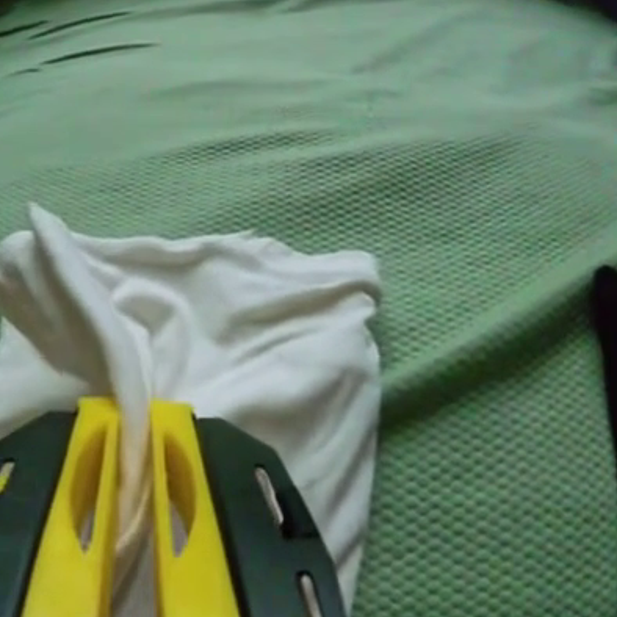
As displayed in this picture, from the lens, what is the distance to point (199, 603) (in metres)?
0.059

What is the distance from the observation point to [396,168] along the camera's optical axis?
0.375m

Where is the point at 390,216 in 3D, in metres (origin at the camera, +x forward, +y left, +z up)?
(0.349, -0.065, 0.070)

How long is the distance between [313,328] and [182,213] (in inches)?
6.14

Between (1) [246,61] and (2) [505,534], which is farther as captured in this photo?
(1) [246,61]

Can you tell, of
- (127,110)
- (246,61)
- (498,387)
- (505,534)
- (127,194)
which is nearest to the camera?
(505,534)

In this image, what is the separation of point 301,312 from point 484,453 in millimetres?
131

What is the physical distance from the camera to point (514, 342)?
0.269 metres

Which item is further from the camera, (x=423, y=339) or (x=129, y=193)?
(x=129, y=193)

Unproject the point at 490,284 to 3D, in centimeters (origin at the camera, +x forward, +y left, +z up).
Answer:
(31.4, -13.0, 2.1)

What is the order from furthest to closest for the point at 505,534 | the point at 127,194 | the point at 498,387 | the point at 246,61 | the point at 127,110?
1. the point at 246,61
2. the point at 127,110
3. the point at 127,194
4. the point at 498,387
5. the point at 505,534

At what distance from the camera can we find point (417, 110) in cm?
45.0

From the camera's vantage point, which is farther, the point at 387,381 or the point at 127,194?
the point at 127,194

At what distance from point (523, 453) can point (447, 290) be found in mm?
117

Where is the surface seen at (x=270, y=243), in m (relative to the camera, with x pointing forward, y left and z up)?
(0.301, 0.024, 0.044)

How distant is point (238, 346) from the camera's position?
0.829 feet

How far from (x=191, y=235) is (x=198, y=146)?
4.78 inches

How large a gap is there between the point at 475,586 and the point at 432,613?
0.027m

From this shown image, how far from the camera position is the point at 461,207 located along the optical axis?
0.362 meters

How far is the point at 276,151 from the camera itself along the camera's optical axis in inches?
15.26

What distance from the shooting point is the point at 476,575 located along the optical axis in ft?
0.656

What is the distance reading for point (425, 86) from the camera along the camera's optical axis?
1.642 feet

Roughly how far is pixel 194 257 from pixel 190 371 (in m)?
0.086
